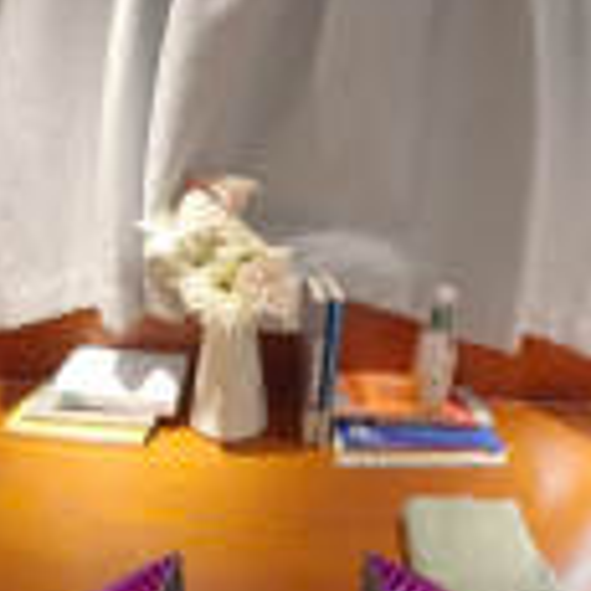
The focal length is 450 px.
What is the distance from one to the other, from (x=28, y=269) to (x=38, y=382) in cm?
29.0

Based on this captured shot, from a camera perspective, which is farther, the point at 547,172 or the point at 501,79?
the point at 547,172

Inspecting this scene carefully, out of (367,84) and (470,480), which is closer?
(470,480)

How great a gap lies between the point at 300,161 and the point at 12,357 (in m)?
0.707

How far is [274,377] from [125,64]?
60.7 centimetres

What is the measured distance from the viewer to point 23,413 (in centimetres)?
67.1

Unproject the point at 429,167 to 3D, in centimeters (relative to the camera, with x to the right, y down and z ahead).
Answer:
(23.7, -23.7, 76.0)

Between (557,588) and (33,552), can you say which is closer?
(557,588)

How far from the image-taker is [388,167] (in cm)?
75.7

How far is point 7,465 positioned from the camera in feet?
1.847

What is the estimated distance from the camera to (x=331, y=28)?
652 millimetres

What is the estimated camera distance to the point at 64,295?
739 mm

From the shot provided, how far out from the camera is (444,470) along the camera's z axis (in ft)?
2.088

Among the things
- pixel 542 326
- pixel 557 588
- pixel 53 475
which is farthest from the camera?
pixel 542 326

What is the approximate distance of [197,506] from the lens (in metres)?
0.532

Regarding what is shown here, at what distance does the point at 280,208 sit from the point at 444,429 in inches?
18.49

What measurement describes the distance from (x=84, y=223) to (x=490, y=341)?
0.731 m

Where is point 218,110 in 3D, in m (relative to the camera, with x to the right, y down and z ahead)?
(-0.112, -0.291, 0.649)

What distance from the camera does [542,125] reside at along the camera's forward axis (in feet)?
2.002

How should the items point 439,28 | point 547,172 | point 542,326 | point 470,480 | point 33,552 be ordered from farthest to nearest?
point 542,326, point 547,172, point 439,28, point 470,480, point 33,552

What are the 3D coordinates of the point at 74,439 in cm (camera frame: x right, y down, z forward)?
(-36.2, 22.3, 64.4)

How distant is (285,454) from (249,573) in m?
0.237

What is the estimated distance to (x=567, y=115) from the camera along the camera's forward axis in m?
0.717
